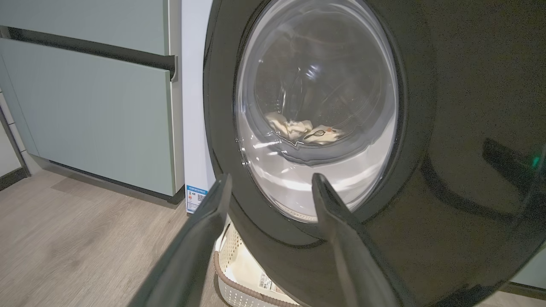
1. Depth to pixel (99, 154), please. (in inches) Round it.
24 in.
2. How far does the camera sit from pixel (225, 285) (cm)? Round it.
41 cm.
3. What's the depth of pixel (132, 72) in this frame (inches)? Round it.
18 in.
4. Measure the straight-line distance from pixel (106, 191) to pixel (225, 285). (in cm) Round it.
61 cm.
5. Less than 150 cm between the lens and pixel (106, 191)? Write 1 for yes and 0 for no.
1
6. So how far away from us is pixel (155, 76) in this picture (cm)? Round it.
46 cm.
